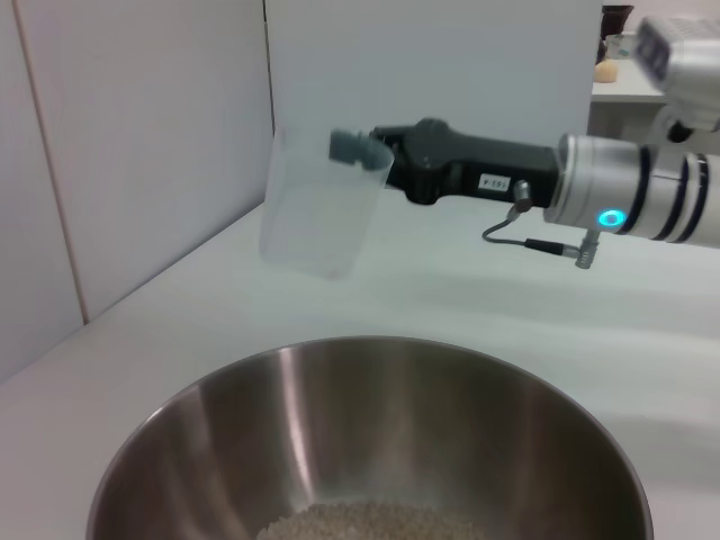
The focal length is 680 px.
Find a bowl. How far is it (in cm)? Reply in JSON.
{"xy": [413, 422], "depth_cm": 37.7}
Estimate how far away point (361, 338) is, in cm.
38.0
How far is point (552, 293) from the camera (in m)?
0.607
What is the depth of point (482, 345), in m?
0.533
